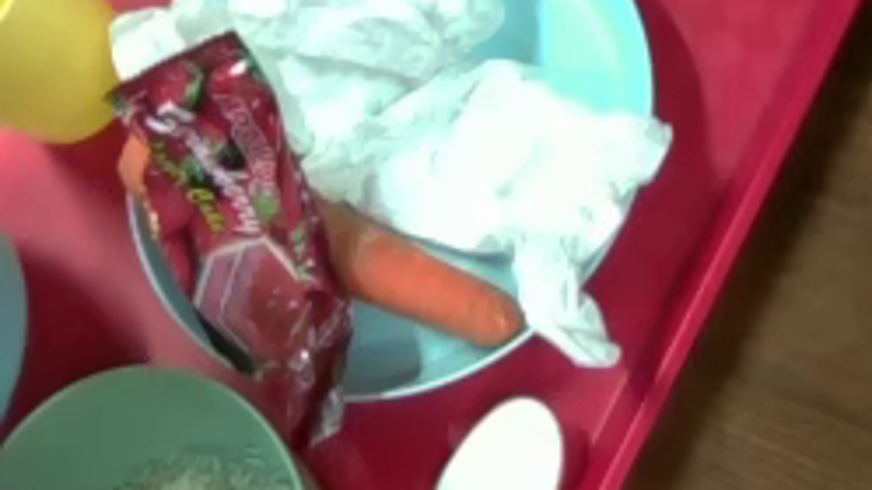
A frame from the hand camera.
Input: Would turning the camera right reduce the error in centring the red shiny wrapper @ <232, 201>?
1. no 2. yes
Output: 1. no
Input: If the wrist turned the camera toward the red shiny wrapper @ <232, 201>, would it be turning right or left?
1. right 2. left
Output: 2. left
